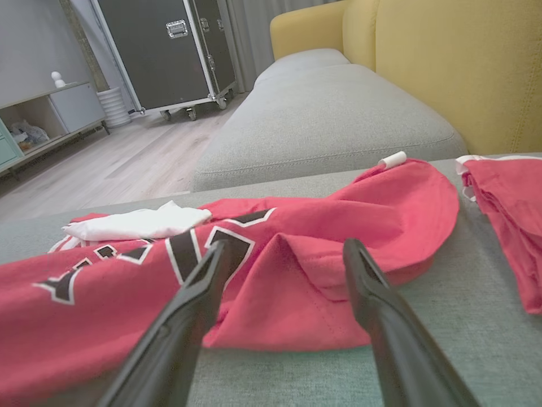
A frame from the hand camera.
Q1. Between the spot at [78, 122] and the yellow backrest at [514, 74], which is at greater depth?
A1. Ranking the spot at [78, 122] and the yellow backrest at [514, 74] by depth, the farther comes out as the spot at [78, 122].

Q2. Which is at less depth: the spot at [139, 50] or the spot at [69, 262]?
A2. Measured from the camera, the closer of the spot at [139, 50] and the spot at [69, 262] is the spot at [69, 262].

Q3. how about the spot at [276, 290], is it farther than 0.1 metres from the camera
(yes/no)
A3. yes

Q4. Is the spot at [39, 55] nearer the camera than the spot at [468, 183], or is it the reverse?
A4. Out of the spot at [39, 55] and the spot at [468, 183], closest to the camera is the spot at [468, 183].

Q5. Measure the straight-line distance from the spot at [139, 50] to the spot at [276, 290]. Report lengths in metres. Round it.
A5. A string stretched from the spot at [139, 50] to the spot at [276, 290] would measure 2.8 metres.

